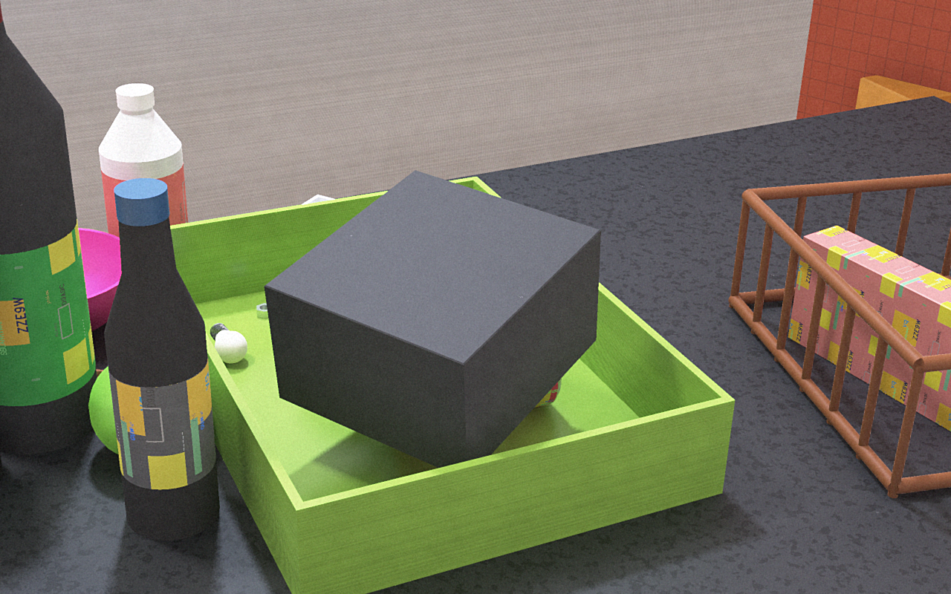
Does the gap between the lens and the bottle near x=159, y=376 exceed 1800 mm? (yes/no)
Answer:
no
Tell me how far into the scene the surface at x=887, y=89 sits, measured from the camera.
Answer:
That's 3141 mm.
Which is closer to where the photo was taken from, the surface at x=524, y=413 or the bulb near x=228, y=344?
Answer:
Should be the surface at x=524, y=413.
In terms of depth, which comes first from the camera: the nut near x=262, y=310 or the box near x=435, y=318?
Answer:
The box sits closer.
Depth estimate for the surface at x=946, y=0, please.
Answer:
Maybe 3056 mm.
How far back from the lens is the surface at x=88, y=458?
Answer:
933 mm.
What's the z-distance of the surface at x=282, y=211 from the camera?
Answer:
I'd estimate 1123 mm.
How far back from the lens is the surface at x=825, y=125?
Answer:
Close to 1543 mm.
